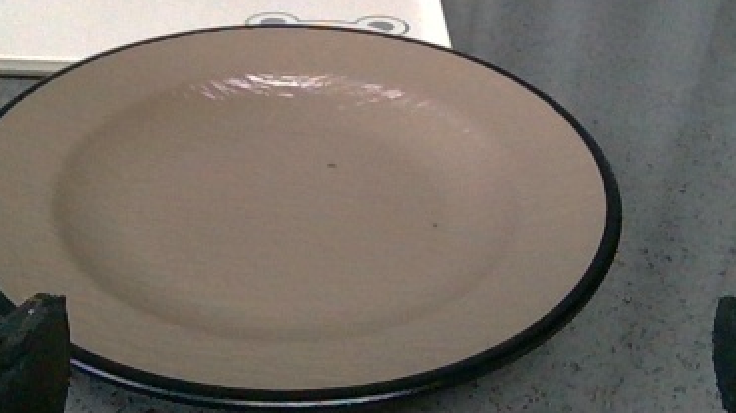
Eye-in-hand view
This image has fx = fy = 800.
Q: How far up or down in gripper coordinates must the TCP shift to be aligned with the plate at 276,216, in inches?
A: down: 4.1
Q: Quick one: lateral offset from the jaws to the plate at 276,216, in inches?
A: left: 0.8
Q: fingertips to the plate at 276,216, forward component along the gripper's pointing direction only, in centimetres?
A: 17.0
